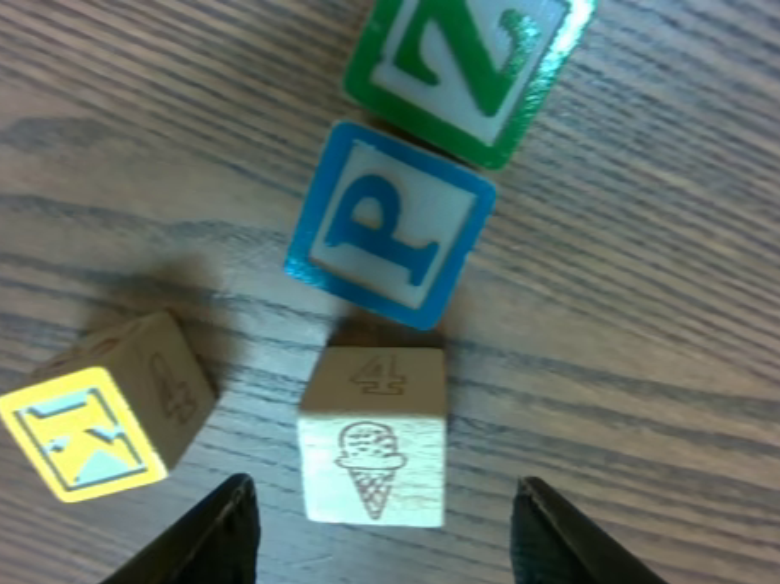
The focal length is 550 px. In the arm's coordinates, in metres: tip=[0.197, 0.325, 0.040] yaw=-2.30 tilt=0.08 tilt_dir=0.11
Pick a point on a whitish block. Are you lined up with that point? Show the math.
Whitish block: pixel (373, 407)
Going straight down, the gripper lands at: (386, 441)
Error right in the picture ≈ -0.003 m
Error up in the picture ≈ 0.006 m
Picture right, in the arm's axes = (cos(yaw), sin(yaw)) = (cos(-2.30), sin(-2.30)) = (-0.666, -0.746)
Picture up, in the arm's axes = (-sin(yaw), cos(yaw)) = (0.746, -0.666)
Move = error right · picture right + error up · picture up = -0.003 · (-0.666, -0.746) + 0.006 · (0.746, -0.666) = (0.006, -0.002) m
New position = tip + move = (0.197, 0.325) + (0.006, -0.002) = (0.203, 0.323) m
Length of the move = √(0.006² + (-0.002)²) = 0.006 m
Lined up (within 0.02 m)? 0.006 < 0.02, so yes
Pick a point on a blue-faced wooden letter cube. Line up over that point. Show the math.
Blue-faced wooden letter cube: pixel (399, 205)
Going straight down, the gripper lands at: (386, 441)
Error right in the picture ≈ 0.001 m
Error up in the picture ≈ 0.048 m
Picture right, in the arm's axes = (cos(yaw), sin(yaw)) = (cos(-2.30), sin(-2.30)) = (-0.666, -0.746)
Picture up, in the arm's axes = (-sin(yaw), cos(yaw)) = (0.746, -0.666)
Move = error right · picture right + error up · picture up = 0.001 · (-0.666, -0.746) + 0.048 · (0.746, -0.666) = (0.035, -0.033) m
New position = tip + move = (0.197, 0.325) + (0.035, -0.033) = (0.232, 0.292) m
Length of the move = √(0.035² + (-0.033)²) = 0.048 m
Lined up to begin with (within 0.02 m)? 0.048 ≥ 0.02, so no
